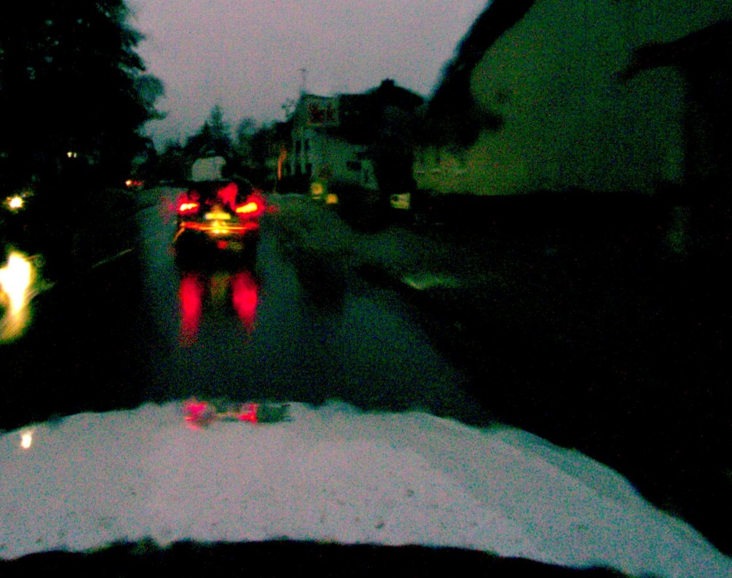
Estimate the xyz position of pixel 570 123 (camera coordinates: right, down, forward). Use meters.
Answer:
(6.46, -5.35, 20.48)

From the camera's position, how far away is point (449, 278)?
8.88m

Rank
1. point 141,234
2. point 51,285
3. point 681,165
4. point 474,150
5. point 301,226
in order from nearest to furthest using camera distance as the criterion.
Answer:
point 51,285
point 681,165
point 141,234
point 301,226
point 474,150

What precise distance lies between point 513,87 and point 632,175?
16.8ft

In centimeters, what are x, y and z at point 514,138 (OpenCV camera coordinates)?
(460, -476, 1986)

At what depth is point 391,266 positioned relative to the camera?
9939mm

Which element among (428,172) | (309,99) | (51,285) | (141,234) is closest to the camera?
(51,285)

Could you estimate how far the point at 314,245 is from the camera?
46.8 feet

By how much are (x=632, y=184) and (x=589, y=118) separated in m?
2.65

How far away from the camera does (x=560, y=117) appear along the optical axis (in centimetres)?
2032

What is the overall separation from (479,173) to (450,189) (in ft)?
9.66

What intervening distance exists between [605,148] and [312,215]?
10.2 m

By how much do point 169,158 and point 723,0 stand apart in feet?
31.0

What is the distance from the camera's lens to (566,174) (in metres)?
20.7

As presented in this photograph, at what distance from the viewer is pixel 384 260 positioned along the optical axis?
10829 millimetres

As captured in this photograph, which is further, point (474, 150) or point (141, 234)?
point (474, 150)

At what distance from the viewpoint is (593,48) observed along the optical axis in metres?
20.4

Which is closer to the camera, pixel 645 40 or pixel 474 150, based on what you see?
pixel 645 40

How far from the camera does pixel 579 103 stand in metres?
20.6

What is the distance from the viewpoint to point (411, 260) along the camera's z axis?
10551 millimetres

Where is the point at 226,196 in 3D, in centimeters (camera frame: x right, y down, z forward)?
(-294, -186, 1218)

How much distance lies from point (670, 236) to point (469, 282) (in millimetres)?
3649

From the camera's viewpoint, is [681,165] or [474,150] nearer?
[681,165]
